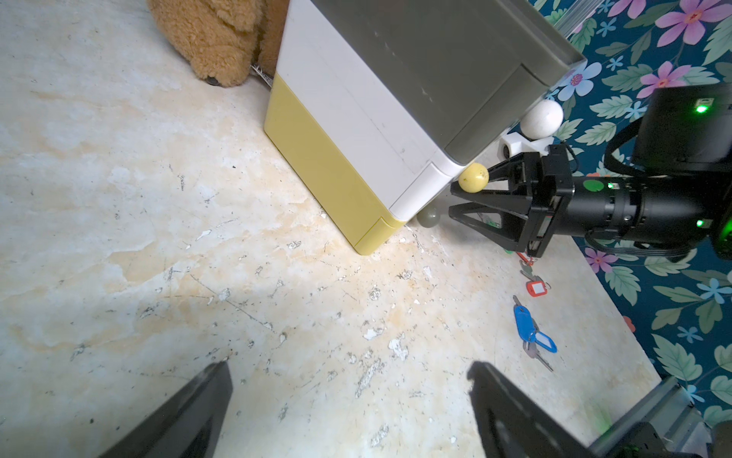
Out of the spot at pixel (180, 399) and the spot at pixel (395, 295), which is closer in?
The spot at pixel (180, 399).
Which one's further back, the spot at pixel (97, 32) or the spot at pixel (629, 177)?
The spot at pixel (97, 32).
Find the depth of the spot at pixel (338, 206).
27.7 cm.
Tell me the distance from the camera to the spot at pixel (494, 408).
8.1 cm.
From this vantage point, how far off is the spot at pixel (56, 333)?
15.9 cm.
